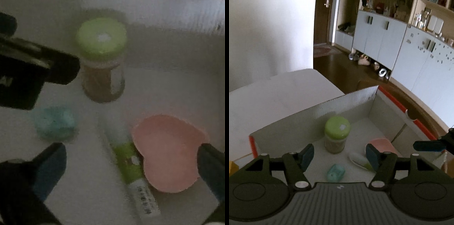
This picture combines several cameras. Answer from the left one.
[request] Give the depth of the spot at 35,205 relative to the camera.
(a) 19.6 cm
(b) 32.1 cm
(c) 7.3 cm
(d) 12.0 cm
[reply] (c) 7.3 cm
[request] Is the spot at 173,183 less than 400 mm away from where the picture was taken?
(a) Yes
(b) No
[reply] (a) Yes
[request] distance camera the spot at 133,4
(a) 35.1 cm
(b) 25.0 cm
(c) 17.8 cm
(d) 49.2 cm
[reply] (b) 25.0 cm
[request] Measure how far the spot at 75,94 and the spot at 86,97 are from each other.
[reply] 1.2 cm
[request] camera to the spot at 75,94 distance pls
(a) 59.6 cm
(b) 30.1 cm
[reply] (b) 30.1 cm
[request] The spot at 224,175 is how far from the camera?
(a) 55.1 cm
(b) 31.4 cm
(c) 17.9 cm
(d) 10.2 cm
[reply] (d) 10.2 cm
